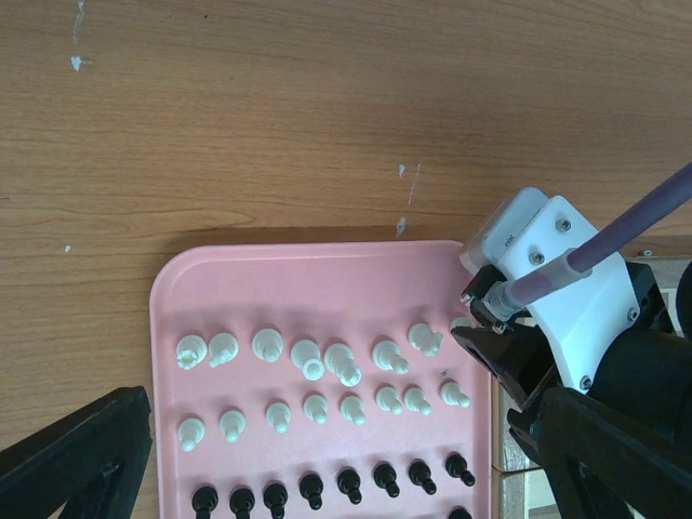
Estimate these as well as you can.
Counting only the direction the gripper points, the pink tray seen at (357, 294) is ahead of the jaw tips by 6.9 in.
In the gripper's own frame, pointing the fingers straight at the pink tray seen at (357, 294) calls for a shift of 0.3 in to the right and 2.7 in down.
